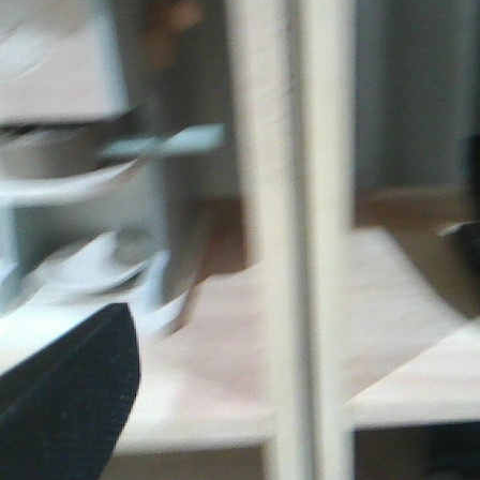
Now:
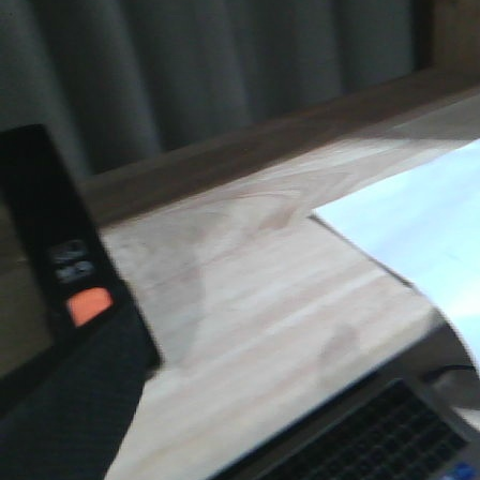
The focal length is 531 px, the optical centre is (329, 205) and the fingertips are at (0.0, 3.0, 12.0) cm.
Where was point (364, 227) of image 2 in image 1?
out of view
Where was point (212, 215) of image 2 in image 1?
out of view
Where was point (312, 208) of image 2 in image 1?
out of view
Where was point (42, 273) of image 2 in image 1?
out of view
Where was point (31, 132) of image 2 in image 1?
out of view
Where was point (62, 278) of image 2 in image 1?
out of view
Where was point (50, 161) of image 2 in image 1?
out of view
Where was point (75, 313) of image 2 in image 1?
out of view
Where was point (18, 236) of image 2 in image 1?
[477, 207]
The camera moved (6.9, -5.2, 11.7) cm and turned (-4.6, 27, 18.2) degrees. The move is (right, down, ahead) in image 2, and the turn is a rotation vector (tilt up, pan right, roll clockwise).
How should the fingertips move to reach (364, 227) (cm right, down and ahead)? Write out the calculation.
Same point in image 1: out of view, so can't triangulate
Depth ≈ 33.8 cm
Right of the camera = (x - centre x) · depth / focal length = (364 - 329) · 33.8 / 531 = 2.2 cm
Down from the camera = (y - centre y) · depth / focal length = (227 - 205) · 33.8 / 531 = 1.4 cm
Offset = (right, down, depth) - fingertips = (2.2, 1.4, 33.8) - (0.0, 3.0, 12.0) = (2.2, -1.6, 21.8) cm
Between the fingers? no
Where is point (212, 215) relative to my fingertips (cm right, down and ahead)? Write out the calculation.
Same point in image 1: out of view, so can't triangulate
Depth ≈ 36.9 cm
Right of the camera = (x - centre x) · depth / focal length = (212 - 329) · 36.9 / 531 = -8.1 cm
Down from the camera = (y - centre y) · depth / focal length = (215 - 205) · 36.9 / 531 = 0.7 cm
Offset = (right, down, depth) - fingertips = (-8.1, 0.7, 36.9) - (0.0, 3.0, 12.0) = (-8.1, -2.3, 24.9) cm
Between the fingers? no
